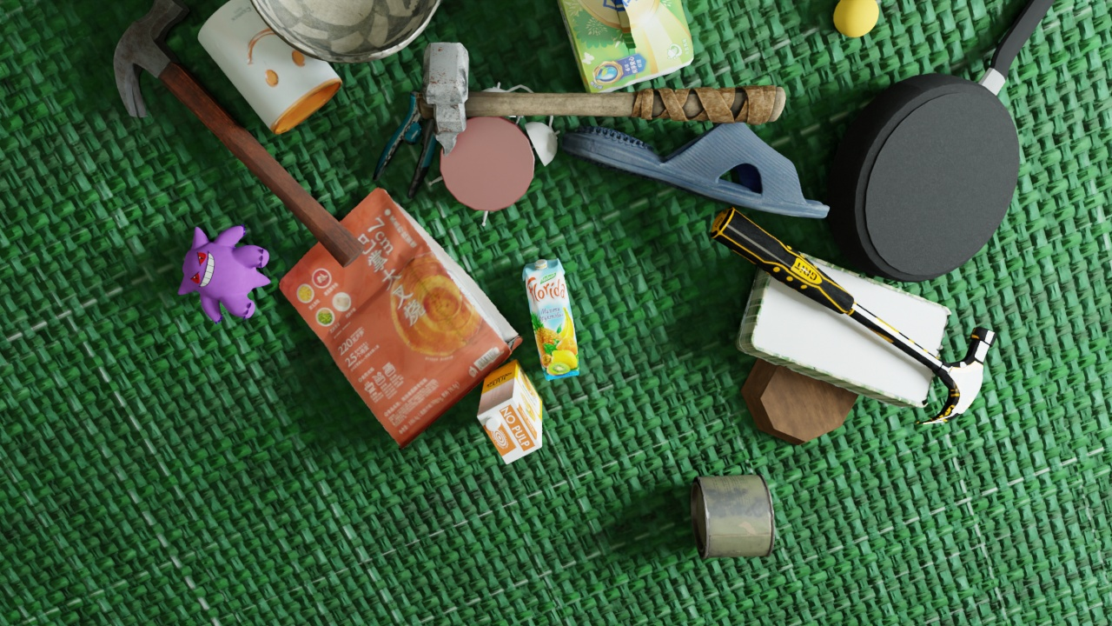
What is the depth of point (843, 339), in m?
0.803
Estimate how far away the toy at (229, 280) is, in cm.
81.7
